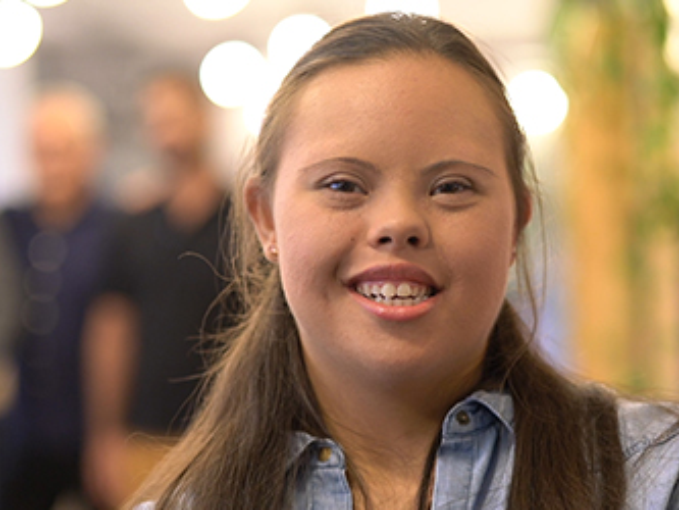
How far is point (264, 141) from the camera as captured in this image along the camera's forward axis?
4.11 feet

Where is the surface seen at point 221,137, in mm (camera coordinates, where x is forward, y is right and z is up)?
(10708, -928, 922)

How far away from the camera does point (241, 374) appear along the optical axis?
4.30 ft

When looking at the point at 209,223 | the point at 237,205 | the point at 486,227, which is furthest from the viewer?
the point at 209,223

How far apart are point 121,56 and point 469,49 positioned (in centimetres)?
883

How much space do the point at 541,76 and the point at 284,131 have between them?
6737 mm

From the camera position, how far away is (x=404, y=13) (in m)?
1.24

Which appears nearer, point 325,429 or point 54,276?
point 325,429

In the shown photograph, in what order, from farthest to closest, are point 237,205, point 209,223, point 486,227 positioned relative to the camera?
point 209,223 → point 237,205 → point 486,227

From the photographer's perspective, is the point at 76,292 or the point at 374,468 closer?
the point at 374,468

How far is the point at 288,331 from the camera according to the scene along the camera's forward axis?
1293 millimetres

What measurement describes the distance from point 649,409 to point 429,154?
11.4 inches

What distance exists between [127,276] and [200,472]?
2486mm

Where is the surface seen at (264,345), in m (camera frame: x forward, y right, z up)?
(1.30, -0.07, -0.09)

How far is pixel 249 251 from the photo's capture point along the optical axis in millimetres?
1393

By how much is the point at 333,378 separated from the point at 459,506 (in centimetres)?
16

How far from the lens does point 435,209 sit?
3.64 ft

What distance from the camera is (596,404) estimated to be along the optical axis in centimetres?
120

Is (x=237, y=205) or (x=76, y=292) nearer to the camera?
(x=237, y=205)

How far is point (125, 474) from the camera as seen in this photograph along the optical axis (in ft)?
12.3

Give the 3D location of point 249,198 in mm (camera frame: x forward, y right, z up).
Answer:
(1286, -85, 53)

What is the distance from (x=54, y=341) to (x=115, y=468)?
456 mm

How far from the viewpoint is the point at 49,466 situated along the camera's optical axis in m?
4.02
